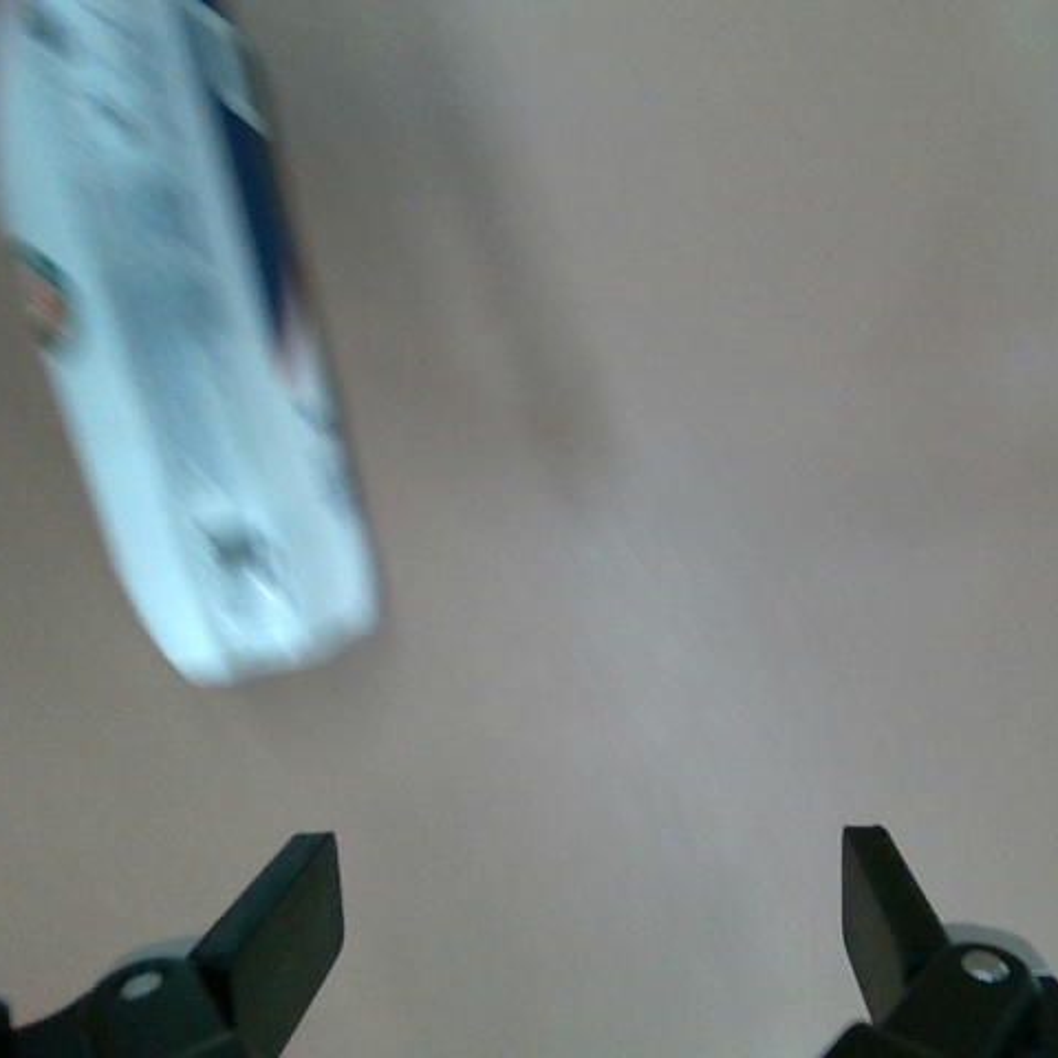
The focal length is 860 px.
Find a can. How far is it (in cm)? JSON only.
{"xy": [170, 355], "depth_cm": 24.4}
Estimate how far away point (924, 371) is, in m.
0.345
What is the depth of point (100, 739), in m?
0.321
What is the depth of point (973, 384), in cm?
34.9
